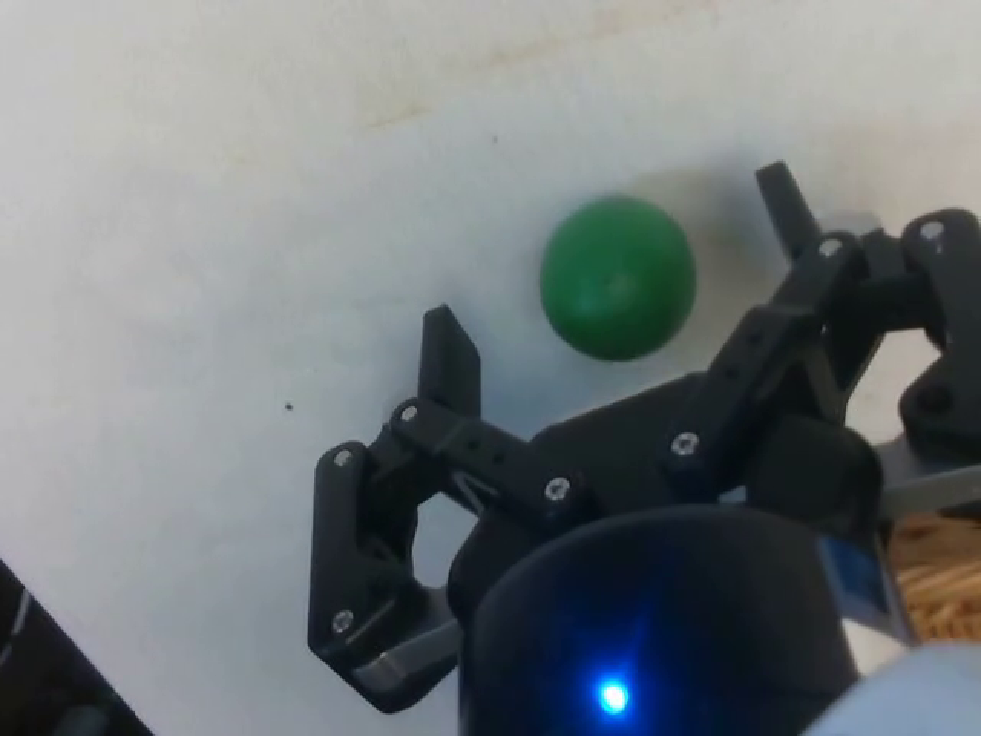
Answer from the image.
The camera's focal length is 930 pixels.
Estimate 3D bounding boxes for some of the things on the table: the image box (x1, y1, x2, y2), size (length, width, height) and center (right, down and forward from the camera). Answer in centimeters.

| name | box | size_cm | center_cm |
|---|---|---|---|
| green ball | [540, 196, 696, 360] | [3.9, 3.5, 3.9] | [3.4, -2.8, 24.8] |

